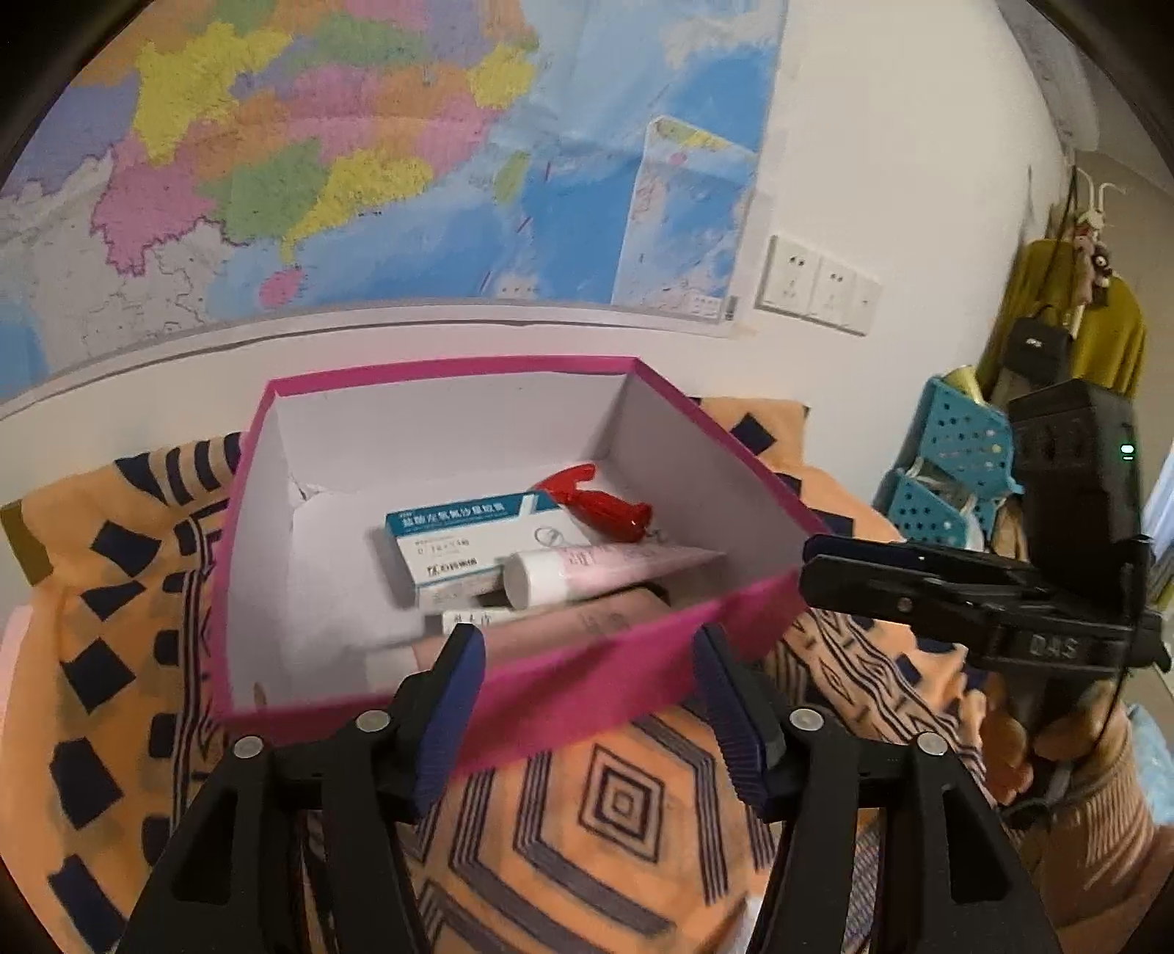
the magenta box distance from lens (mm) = 246
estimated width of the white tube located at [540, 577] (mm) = 26
